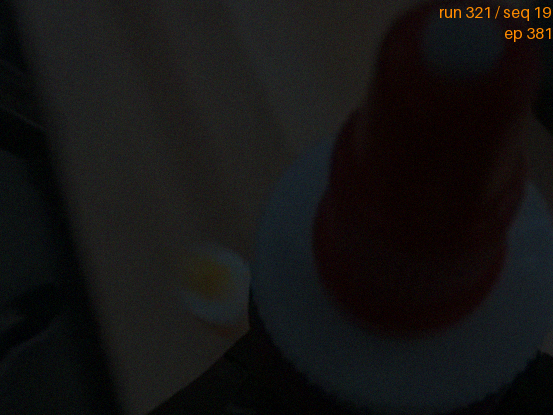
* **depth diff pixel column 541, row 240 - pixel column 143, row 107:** -11 inches
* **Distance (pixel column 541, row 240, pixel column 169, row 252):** 10 inches
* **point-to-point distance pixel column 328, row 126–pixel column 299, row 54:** 2 inches
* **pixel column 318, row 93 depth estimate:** 12 inches
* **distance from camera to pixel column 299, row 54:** 13 inches
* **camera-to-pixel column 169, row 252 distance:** 12 inches
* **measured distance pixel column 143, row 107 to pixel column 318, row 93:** 5 inches
